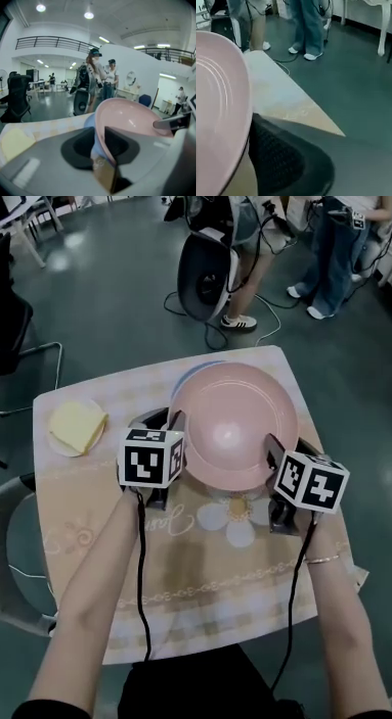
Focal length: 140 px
The spot at column 274, row 42 is how far from the camera? In inches, please. Leave out the unit. 83
What's the camera's distance to the spot at column 230, row 52? In inches, please. Leave out the unit. 5
The spot at column 294, row 129 and the spot at column 321, row 49: which of them is farther from the lens? spot at column 321, row 49
Which one is farther, camera-wise: the spot at column 207, row 81 or the spot at column 220, row 6? spot at column 220, row 6
